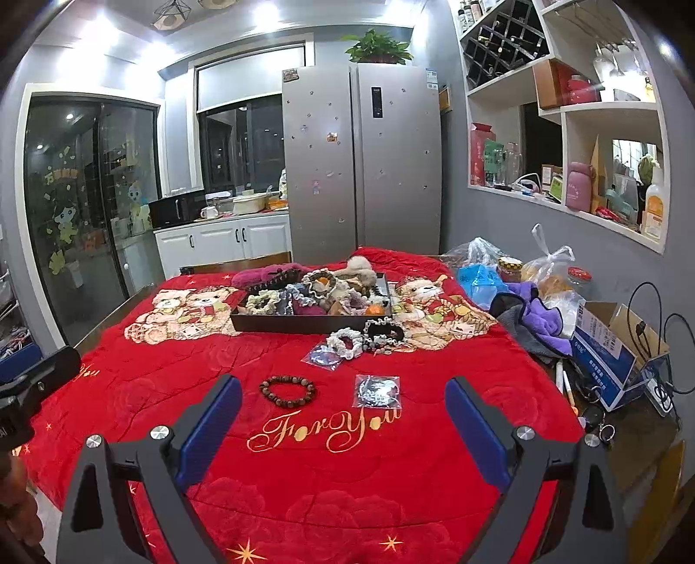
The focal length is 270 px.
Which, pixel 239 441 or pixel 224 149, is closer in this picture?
pixel 239 441

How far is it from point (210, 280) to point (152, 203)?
1797mm

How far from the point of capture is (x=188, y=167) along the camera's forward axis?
78.12 inches

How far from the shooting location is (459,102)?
1019 millimetres

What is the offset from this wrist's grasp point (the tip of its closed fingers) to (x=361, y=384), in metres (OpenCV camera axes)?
(0.026, 0.083, 0.235)

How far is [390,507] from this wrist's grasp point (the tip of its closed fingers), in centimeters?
19.0

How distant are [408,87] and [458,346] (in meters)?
1.449

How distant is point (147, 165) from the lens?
70.43 inches

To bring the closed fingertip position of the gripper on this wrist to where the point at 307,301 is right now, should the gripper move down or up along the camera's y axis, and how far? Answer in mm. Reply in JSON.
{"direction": "up", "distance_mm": 33}

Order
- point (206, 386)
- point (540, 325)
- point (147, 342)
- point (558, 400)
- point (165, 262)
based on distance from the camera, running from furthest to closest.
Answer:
point (165, 262), point (147, 342), point (540, 325), point (206, 386), point (558, 400)

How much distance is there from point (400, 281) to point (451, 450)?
18.02 inches

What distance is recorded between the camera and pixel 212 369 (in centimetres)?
39.9

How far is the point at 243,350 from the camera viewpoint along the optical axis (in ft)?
1.476

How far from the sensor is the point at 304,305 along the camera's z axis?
1.583 ft

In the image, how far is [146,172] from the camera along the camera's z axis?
181.3 cm

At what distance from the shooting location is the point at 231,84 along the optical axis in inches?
65.97

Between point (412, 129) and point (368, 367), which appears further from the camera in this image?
point (412, 129)

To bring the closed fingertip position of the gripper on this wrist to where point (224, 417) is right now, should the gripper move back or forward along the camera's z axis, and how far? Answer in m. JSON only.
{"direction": "back", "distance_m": 0.039}

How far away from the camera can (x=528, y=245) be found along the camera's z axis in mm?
736

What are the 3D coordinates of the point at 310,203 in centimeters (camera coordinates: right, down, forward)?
(-18.0, -54.8, 144.2)

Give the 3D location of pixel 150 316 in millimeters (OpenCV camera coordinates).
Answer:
(-498, 45, 563)

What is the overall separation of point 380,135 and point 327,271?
1.133 m

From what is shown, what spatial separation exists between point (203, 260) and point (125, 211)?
0.894 metres

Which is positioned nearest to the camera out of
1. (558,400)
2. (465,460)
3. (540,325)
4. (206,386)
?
(465,460)

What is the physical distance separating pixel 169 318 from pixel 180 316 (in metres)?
0.030

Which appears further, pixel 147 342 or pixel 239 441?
pixel 147 342

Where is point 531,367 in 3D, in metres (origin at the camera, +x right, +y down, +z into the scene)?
(0.301, 0.108, 0.336)
